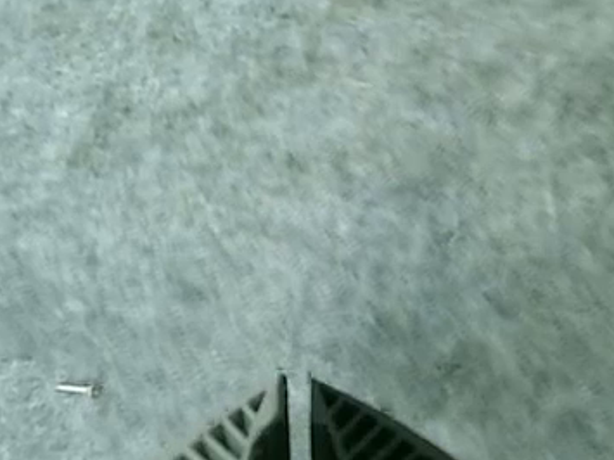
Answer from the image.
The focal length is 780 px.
> Depth reading at the surface at (229, 246)?
145 millimeters.
> What distance separates the surface at (307, 374) from the camera?
140 millimeters.
> Check: the surface at (473, 187) nearer than 300 millimeters to camera? Yes or no?
Yes.
